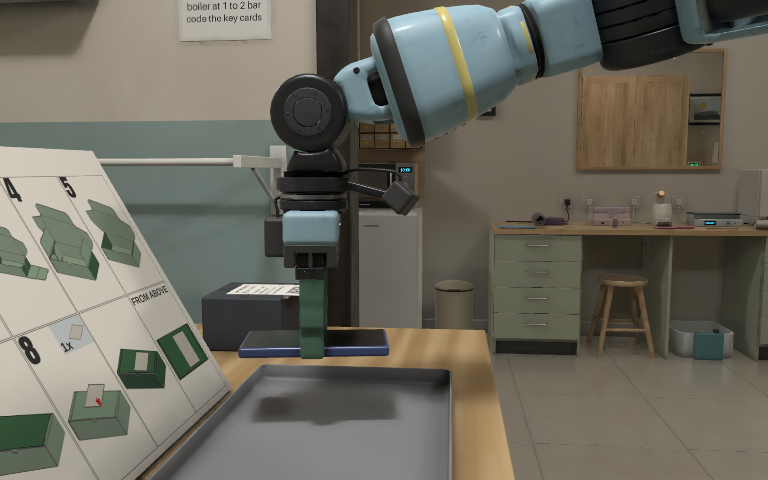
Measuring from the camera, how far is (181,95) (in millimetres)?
1532

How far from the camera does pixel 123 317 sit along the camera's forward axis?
605 millimetres

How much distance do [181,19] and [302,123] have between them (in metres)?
1.094

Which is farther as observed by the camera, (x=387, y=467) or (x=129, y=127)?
(x=129, y=127)

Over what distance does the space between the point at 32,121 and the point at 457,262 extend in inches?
124.52

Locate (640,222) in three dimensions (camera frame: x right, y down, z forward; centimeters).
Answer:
(163.1, -11.1, 415.8)

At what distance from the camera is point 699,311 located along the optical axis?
14.031ft

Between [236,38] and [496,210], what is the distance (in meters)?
3.054

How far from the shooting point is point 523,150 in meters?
4.283

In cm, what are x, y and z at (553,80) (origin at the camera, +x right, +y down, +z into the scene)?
(109.3, -102.8, 421.7)

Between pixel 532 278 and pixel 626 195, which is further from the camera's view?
pixel 626 195

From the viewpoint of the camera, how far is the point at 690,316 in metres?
4.286

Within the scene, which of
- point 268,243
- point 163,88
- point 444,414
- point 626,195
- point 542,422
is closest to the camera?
point 268,243

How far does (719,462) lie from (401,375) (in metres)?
2.248

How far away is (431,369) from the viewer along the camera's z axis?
2.405 feet

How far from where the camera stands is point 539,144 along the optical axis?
168.07 inches

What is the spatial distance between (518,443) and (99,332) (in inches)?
92.63

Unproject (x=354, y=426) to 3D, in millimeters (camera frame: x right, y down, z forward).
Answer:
(-28, 176, 616)

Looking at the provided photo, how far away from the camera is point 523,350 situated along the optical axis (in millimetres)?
3930

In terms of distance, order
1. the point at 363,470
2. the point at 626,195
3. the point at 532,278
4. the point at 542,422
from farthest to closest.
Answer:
the point at 626,195 > the point at 532,278 > the point at 542,422 > the point at 363,470

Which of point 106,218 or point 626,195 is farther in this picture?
point 626,195

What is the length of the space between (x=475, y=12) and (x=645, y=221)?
158.88 inches

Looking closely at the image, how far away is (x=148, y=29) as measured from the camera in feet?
4.998
